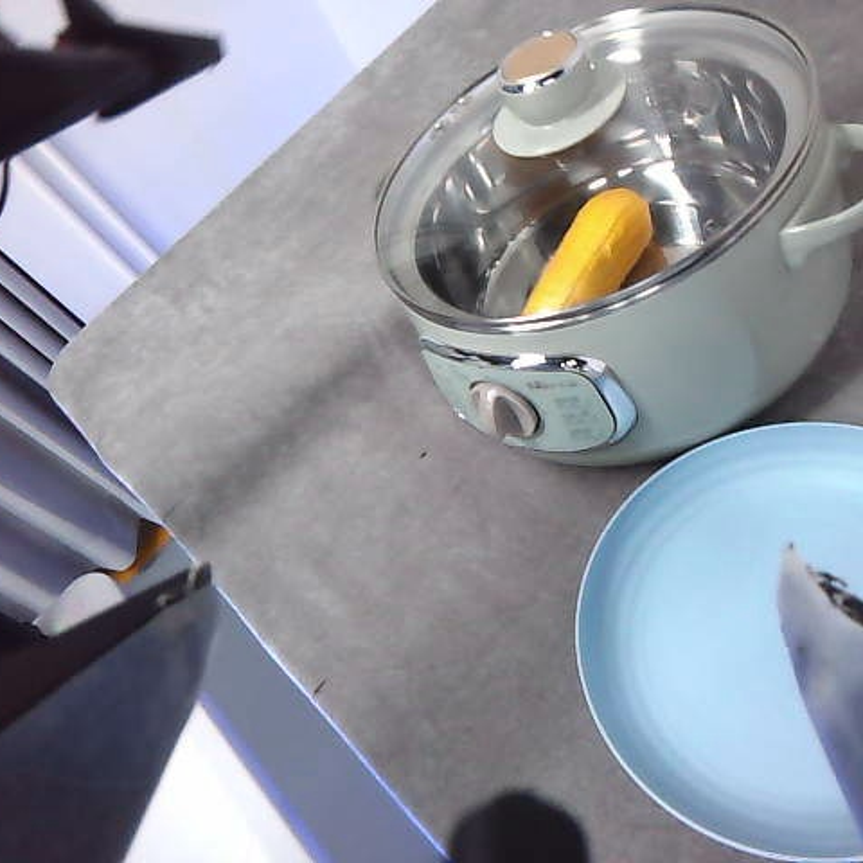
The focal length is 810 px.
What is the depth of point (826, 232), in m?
0.349
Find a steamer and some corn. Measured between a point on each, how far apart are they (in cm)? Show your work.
Steamer: at (725, 344), depth ≈ 37.7 cm
Corn: at (585, 252), depth ≈ 45.8 cm
Difference across the image ≈ 8.3 cm
Depth difference = 45.8 - 37.7 = 8.1 cm
Distance = √(difference across the image² + depth difference²) = √(8.3² + 8.1²) = 11.6 cm
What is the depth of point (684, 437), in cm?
41.8
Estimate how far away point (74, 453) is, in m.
1.588
